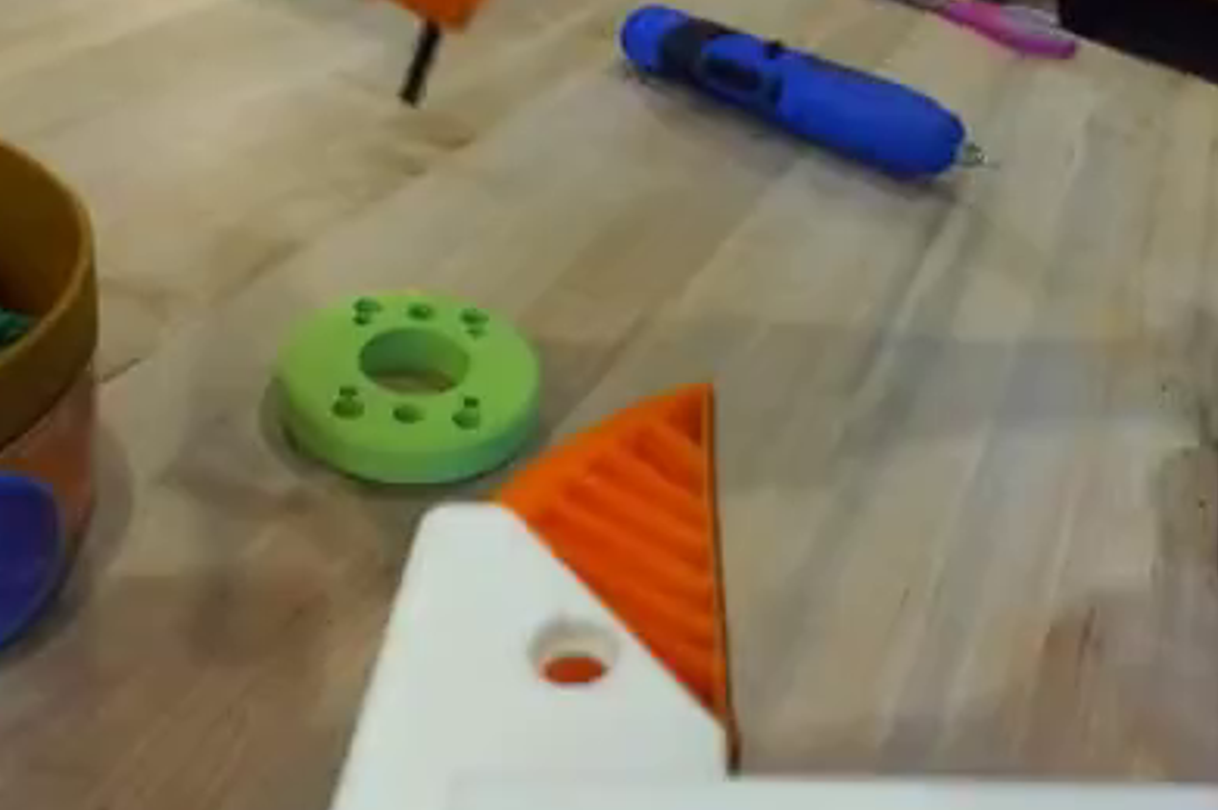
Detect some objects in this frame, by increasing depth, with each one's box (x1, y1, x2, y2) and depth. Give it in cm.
green round disc: [277, 293, 539, 483]; 37.8 cm
blue electric screwdriver: [620, 6, 981, 178]; 61.5 cm

